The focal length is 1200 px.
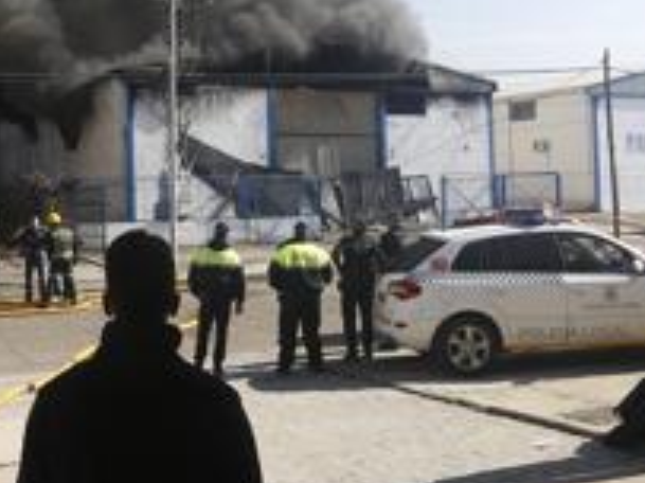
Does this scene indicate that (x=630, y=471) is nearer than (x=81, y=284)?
Yes

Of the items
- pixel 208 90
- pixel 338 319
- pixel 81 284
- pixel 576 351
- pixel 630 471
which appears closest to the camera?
pixel 630 471

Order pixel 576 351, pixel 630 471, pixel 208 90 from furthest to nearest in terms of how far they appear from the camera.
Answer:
pixel 208 90 → pixel 576 351 → pixel 630 471

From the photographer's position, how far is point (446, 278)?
440 inches

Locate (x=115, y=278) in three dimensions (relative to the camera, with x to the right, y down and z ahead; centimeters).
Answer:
(-44, 8, 257)

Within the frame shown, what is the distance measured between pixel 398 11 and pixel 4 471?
136 feet

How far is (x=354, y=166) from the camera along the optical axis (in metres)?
40.1

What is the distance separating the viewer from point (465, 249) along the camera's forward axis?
11.2m

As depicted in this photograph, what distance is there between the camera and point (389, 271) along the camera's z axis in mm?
11782

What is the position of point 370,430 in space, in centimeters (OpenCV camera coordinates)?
(33, 133, 879)

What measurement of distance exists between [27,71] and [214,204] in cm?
790

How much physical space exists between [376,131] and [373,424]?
105ft

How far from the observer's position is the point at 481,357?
1114 centimetres

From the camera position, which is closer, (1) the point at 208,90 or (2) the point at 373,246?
(2) the point at 373,246

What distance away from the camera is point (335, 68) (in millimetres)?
42491

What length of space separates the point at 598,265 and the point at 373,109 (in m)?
29.7

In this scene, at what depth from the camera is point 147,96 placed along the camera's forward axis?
3625 cm

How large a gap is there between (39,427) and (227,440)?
401 millimetres

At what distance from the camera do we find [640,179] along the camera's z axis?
162ft

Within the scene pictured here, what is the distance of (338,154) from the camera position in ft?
131

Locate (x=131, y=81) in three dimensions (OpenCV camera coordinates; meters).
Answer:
(-5.76, -4.84, 35.78)

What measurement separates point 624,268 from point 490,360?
4.96 ft

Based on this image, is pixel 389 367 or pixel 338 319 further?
pixel 338 319
